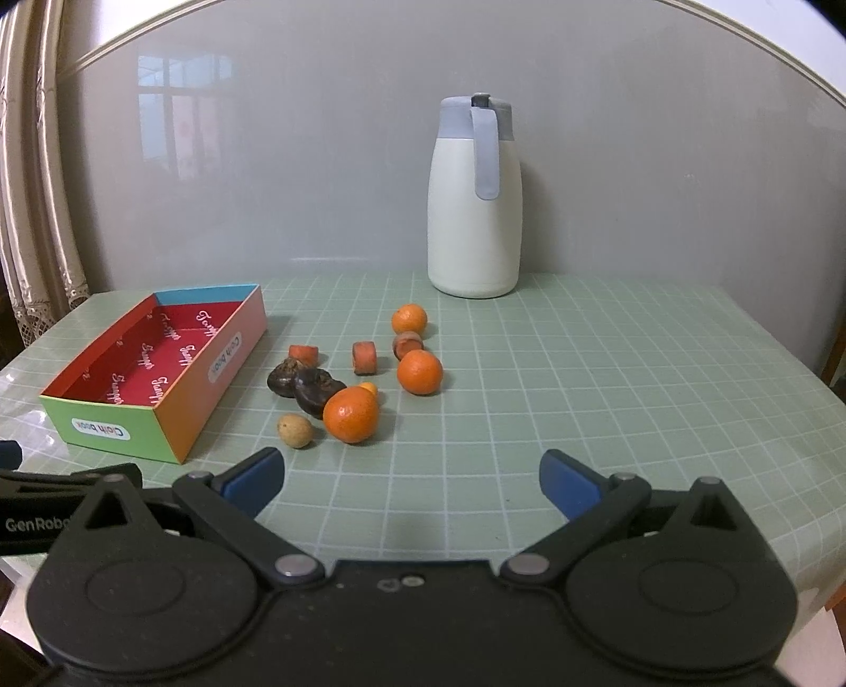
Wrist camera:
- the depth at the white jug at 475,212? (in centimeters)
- 45.3cm
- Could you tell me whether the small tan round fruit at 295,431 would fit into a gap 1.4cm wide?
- no
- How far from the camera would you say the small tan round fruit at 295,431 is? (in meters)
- 0.276m
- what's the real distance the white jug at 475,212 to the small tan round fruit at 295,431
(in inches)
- 13.2in
